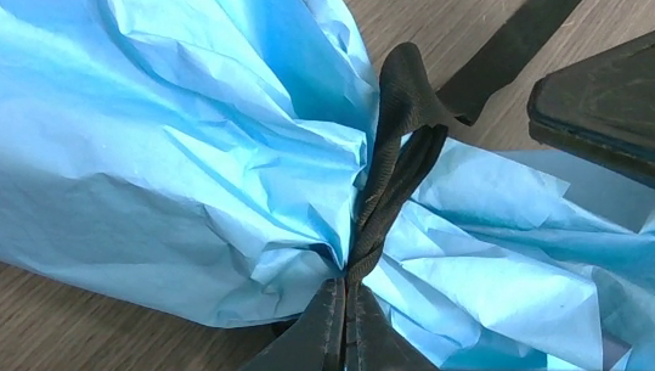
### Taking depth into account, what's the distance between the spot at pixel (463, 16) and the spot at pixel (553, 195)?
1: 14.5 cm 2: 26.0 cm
1: 14.5 cm

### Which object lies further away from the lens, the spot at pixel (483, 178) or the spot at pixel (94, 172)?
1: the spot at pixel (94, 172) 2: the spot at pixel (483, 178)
2: the spot at pixel (483, 178)

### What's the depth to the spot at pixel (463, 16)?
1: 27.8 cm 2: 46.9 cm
1: 27.8 cm

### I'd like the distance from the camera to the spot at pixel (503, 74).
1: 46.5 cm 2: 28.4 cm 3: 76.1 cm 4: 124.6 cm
2: 28.4 cm

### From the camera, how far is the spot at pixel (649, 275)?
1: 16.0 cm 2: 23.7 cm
1: 16.0 cm

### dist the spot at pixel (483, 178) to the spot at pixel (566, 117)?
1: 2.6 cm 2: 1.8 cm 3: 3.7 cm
3: 3.7 cm

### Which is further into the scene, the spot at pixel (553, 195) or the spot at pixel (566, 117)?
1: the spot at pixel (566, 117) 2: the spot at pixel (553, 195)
2: the spot at pixel (553, 195)

